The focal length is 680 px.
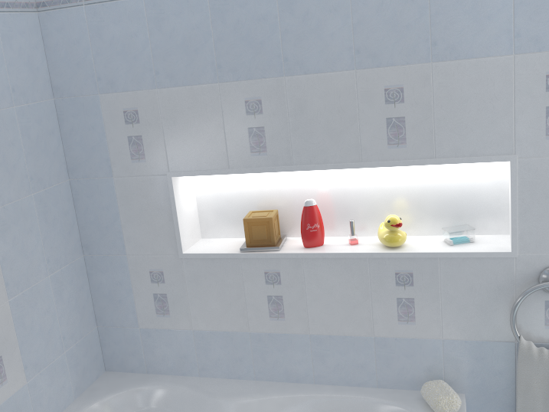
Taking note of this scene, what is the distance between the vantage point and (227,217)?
2852 millimetres

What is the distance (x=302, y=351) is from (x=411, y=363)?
0.43 metres

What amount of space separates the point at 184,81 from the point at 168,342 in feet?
3.63

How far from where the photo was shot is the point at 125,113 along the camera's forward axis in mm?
2647

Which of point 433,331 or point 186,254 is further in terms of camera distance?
point 186,254

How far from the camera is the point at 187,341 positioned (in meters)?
2.84

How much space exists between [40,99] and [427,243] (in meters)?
1.59

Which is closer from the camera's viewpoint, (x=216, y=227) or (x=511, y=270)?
(x=511, y=270)

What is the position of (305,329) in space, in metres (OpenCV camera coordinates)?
(0.12, 0.49, 2.67)

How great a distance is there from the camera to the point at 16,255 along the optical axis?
8.09 ft

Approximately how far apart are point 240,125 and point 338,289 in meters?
0.72

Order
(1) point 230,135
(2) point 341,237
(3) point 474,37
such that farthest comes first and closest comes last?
(2) point 341,237, (1) point 230,135, (3) point 474,37

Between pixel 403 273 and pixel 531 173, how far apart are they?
1.83 feet

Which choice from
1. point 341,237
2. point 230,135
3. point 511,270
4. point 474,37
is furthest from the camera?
point 341,237

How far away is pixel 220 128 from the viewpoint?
8.36ft

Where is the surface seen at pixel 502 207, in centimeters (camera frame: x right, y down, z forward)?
(83, 1, 252)

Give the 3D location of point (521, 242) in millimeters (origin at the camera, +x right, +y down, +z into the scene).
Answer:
(842, 125, 2342)

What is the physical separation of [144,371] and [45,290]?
2.00ft

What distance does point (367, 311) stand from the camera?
2570 millimetres

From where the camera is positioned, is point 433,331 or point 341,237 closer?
point 433,331

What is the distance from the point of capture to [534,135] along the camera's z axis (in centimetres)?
224

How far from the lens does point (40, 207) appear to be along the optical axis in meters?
2.61

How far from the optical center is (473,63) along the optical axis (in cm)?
224
